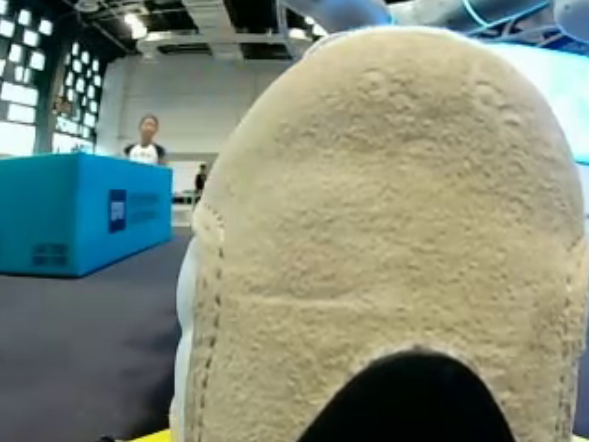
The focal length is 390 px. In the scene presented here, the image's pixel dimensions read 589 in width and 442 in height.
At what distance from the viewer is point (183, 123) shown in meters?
6.665

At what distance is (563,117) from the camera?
5.489 ft

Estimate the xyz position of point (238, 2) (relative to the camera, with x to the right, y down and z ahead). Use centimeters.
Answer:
(-103.5, -355.8, 567.9)

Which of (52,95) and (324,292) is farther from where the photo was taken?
(52,95)

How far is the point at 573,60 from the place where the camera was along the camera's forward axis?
65.06 inches

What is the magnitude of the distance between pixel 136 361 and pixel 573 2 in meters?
0.601

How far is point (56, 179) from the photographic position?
0.382 meters

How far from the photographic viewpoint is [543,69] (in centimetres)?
171.7

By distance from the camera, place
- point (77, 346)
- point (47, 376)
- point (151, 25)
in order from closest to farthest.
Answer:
point (47, 376)
point (77, 346)
point (151, 25)

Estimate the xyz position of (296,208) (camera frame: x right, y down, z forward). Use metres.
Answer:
(0.000, -0.002, 0.053)

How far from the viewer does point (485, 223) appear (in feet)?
0.160

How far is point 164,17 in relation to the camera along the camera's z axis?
19.142 ft

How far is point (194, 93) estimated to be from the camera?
6.658m

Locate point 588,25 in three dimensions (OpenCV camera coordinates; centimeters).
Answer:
(36.9, -28.4, 36.9)

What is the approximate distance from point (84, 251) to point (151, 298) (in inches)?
5.35

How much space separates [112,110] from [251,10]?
3039 mm

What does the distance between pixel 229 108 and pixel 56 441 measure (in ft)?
22.894

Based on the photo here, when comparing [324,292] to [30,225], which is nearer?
[324,292]

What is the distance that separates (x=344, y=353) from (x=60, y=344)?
0.244m

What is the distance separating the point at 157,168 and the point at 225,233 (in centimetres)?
64.2

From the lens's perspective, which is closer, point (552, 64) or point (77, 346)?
point (77, 346)

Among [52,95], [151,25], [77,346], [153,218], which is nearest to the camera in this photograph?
[77,346]

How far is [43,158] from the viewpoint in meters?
0.379
